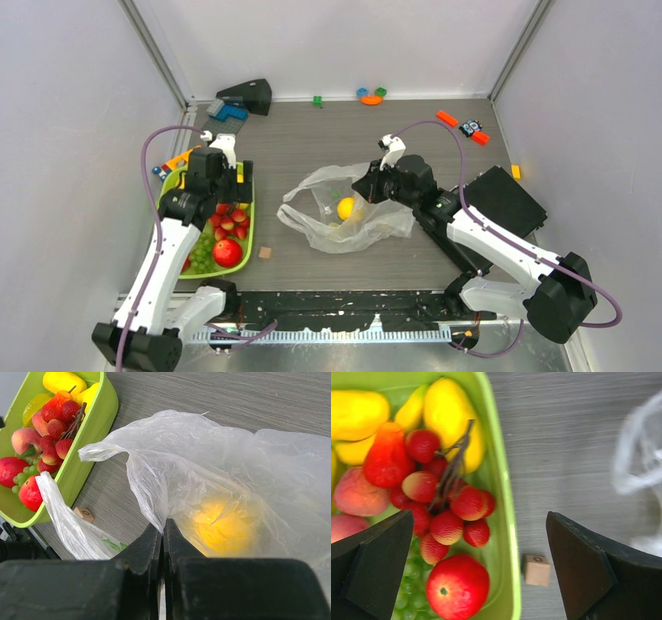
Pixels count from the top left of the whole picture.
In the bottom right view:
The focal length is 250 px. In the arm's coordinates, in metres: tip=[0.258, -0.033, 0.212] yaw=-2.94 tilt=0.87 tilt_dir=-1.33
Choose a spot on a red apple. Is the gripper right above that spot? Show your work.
Red apple: pixel (457, 588)
Spot straight below the gripper: (485, 499)
Gap right in the picture ≈ -0.033 m
Gap up in the picture ≈ -0.100 m
Picture right, in the arm's axes = (cos(yaw), sin(yaw)) = (cos(-2.94), sin(-2.94)) = (-0.980, -0.200)
Picture up, in the arm's axes = (-sin(yaw), cos(yaw)) = (0.200, -0.980)
Move = gap right * picture right + gap up * picture up = -0.033 * (-0.980, -0.200) + (-0.100) * (0.200, -0.980) = (0.012, 0.105) m
New position = tip + move = (0.258, -0.033) + (0.012, 0.105) = (0.270, 0.072) m
Length of the move = sqrt(0.012^2 + 0.105^2) = 0.106 m
Lined up (within 0.02 m)? 0.106 >= 0.02, so no
